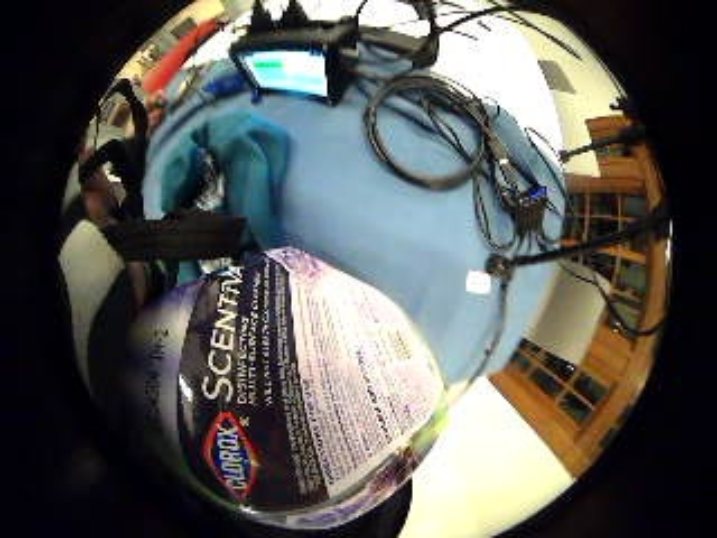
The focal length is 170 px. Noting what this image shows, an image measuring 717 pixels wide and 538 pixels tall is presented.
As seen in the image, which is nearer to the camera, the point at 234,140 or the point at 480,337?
the point at 234,140

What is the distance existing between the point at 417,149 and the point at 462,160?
0.06 metres

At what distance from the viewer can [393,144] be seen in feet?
0.55

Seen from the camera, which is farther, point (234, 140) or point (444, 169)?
point (444, 169)

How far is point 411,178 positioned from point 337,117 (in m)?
0.11

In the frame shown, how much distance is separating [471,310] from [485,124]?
25.9 centimetres

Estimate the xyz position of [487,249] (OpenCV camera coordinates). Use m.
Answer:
(0.168, -0.013, 0.198)

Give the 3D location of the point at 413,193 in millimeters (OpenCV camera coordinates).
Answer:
(55, -73, 177)

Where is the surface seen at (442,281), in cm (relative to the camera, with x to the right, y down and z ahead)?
(9.8, 2.8, 19.9)

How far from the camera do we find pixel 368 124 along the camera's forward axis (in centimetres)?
15.6

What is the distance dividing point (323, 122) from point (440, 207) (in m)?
0.17

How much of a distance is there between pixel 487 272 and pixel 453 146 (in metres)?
0.17

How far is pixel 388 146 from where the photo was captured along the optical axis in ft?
0.55

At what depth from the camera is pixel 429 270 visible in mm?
194

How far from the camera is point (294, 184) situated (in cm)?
16.6

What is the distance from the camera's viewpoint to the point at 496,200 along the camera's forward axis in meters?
0.19

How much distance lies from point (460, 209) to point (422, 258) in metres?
0.08

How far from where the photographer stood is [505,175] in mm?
167

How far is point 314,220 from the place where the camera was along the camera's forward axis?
17.4cm

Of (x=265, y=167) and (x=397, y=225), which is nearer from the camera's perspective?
(x=265, y=167)

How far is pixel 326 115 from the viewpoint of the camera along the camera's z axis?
15.4 cm
